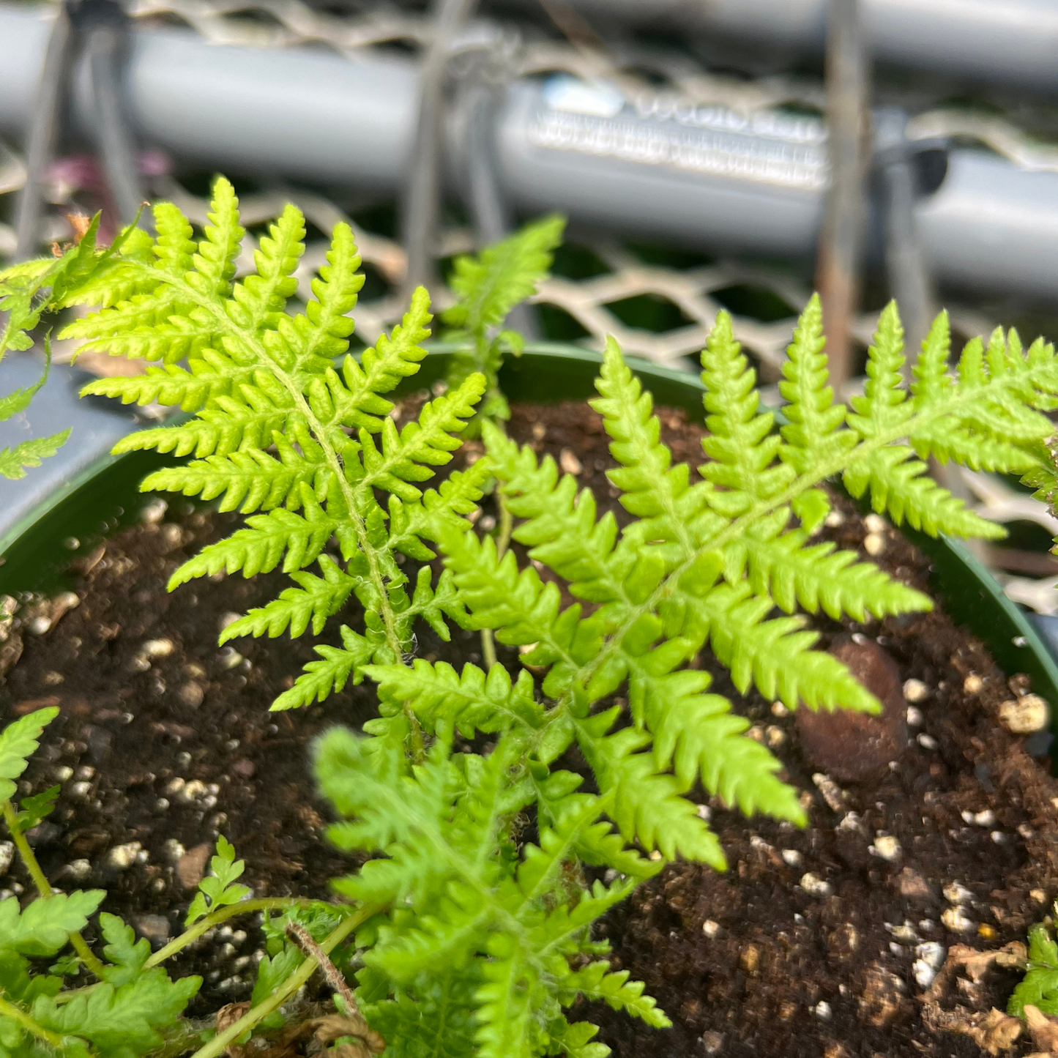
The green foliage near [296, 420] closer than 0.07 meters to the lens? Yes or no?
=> No
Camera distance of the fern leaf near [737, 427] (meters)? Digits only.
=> 0.154
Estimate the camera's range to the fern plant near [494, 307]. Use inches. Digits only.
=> 7.2
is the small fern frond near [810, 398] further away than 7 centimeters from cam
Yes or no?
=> Yes
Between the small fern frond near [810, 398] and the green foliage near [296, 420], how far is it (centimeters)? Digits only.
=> 6.6
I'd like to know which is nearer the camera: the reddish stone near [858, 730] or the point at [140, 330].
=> point at [140, 330]
